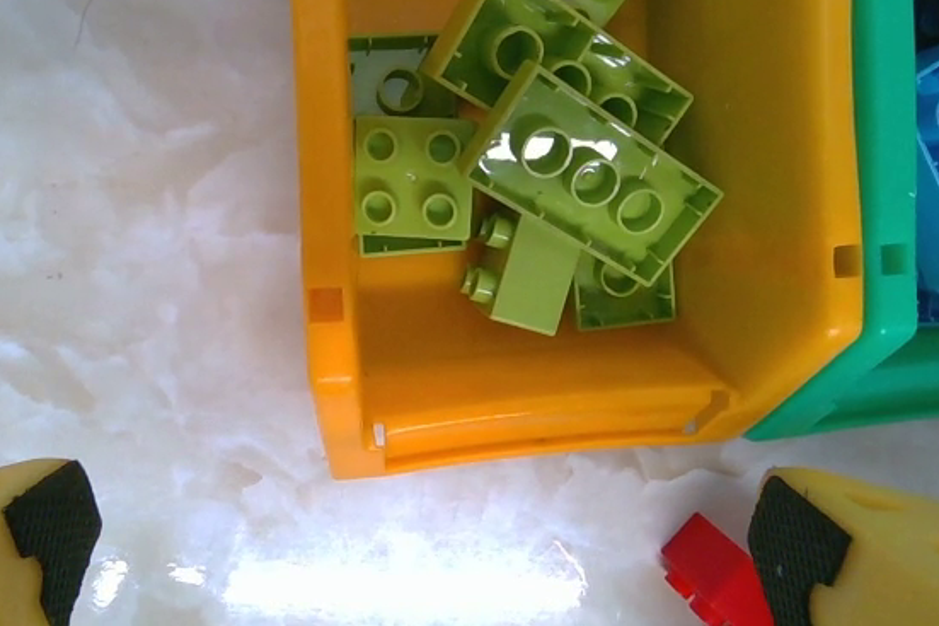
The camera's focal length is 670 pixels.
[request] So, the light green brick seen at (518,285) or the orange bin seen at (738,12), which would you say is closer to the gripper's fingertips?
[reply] The light green brick
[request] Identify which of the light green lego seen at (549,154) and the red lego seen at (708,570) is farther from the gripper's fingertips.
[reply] The red lego
